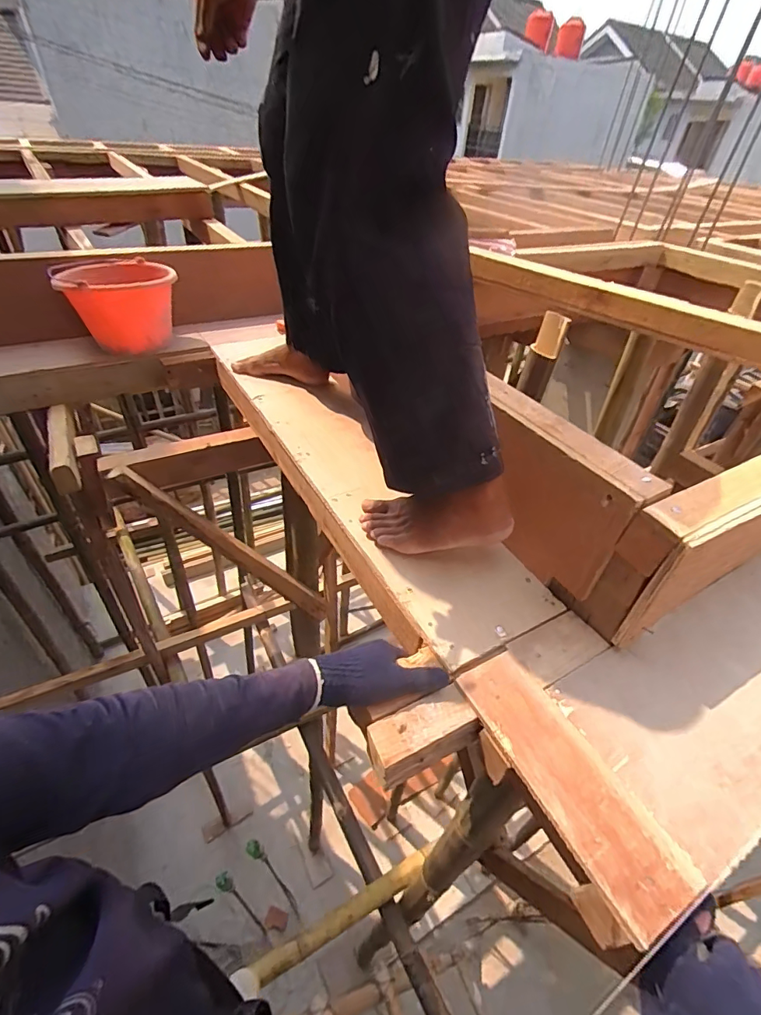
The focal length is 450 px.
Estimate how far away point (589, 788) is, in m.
0.455
